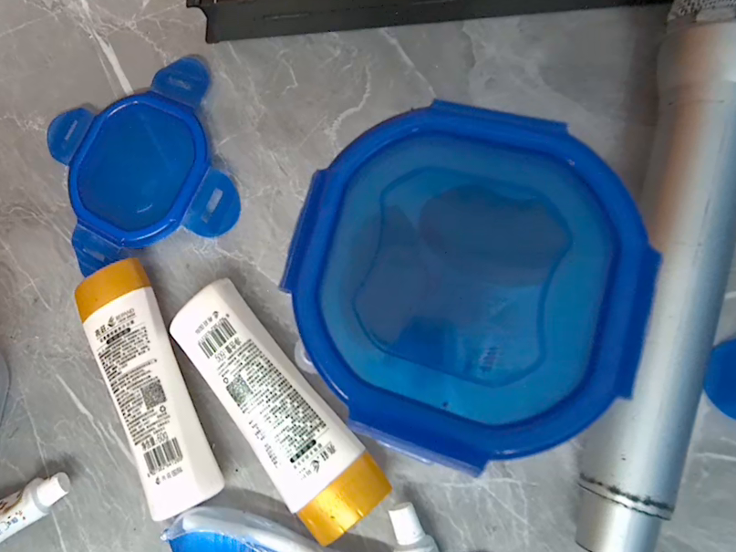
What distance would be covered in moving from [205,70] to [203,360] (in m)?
0.154

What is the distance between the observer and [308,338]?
6.55 inches

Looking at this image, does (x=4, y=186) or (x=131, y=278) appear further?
(x=4, y=186)

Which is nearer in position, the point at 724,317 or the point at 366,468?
the point at 366,468

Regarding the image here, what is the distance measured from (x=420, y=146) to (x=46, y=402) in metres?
0.254

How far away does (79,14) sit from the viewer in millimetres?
347

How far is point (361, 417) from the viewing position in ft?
0.538

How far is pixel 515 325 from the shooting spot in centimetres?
16.6

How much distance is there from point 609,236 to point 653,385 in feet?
0.418

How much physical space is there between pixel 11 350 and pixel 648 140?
340 millimetres

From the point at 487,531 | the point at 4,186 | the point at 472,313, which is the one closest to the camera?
the point at 472,313

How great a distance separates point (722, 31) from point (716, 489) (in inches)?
6.70

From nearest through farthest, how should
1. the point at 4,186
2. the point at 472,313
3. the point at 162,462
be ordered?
the point at 472,313, the point at 162,462, the point at 4,186

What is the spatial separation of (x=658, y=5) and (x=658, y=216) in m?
0.108

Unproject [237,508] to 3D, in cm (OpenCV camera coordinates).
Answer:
(-6.6, 10.6, 30.1)

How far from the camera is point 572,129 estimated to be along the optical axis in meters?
0.324

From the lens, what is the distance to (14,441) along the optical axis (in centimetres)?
30.8

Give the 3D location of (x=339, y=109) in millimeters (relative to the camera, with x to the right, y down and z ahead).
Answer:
(-18, -83, 330)

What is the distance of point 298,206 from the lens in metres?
0.323

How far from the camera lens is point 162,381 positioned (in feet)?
0.938

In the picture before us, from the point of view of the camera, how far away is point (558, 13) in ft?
1.094

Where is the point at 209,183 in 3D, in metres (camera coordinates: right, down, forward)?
(-0.085, -0.046, 0.314)

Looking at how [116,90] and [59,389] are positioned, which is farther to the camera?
[116,90]
